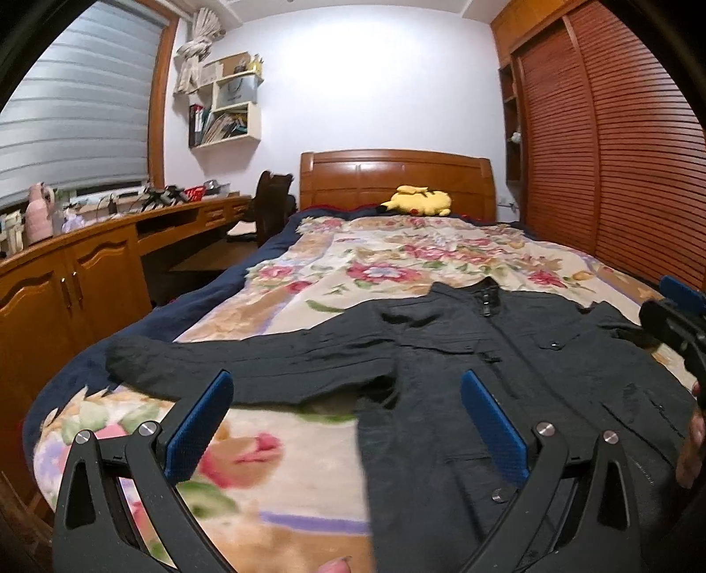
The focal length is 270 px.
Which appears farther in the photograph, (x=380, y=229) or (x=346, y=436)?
(x=380, y=229)

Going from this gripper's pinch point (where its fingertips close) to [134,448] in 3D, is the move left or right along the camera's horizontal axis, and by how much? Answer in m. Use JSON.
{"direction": "left", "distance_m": 0.062}

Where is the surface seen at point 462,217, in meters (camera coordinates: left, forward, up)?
(-0.743, 1.598, 0.510)

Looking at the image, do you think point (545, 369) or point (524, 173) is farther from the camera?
point (524, 173)

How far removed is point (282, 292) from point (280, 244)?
1.877 feet

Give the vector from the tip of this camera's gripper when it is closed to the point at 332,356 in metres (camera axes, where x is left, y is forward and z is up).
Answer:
(0.018, 0.212, -0.041)

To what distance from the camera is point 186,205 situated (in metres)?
1.18

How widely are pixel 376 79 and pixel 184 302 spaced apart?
2004mm

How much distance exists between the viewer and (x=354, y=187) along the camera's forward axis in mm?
1774

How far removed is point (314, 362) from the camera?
1.106ft

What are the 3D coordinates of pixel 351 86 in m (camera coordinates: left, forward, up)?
(-0.038, 1.586, 1.565)

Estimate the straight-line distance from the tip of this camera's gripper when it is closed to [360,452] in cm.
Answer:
13.6

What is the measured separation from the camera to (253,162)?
6.067 ft

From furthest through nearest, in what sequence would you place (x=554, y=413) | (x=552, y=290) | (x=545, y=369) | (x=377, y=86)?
(x=377, y=86) > (x=552, y=290) > (x=545, y=369) > (x=554, y=413)

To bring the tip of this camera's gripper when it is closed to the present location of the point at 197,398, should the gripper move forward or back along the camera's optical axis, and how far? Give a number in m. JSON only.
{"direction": "back", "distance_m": 0.047}

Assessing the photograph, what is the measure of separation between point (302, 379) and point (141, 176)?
5.798 feet

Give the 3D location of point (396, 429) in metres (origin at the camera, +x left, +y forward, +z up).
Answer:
(-0.048, 0.239, -0.127)

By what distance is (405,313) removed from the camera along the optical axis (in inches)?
17.67

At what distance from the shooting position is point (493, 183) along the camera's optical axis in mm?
1699

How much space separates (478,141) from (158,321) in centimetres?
220.7

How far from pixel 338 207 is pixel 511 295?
4.847 ft

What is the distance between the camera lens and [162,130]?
1.24 m

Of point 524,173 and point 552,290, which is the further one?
point 524,173

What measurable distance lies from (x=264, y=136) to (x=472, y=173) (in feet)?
5.21

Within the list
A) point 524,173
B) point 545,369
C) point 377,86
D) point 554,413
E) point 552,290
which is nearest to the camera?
point 554,413

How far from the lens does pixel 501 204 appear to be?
1.80 meters

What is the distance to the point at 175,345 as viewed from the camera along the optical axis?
364mm
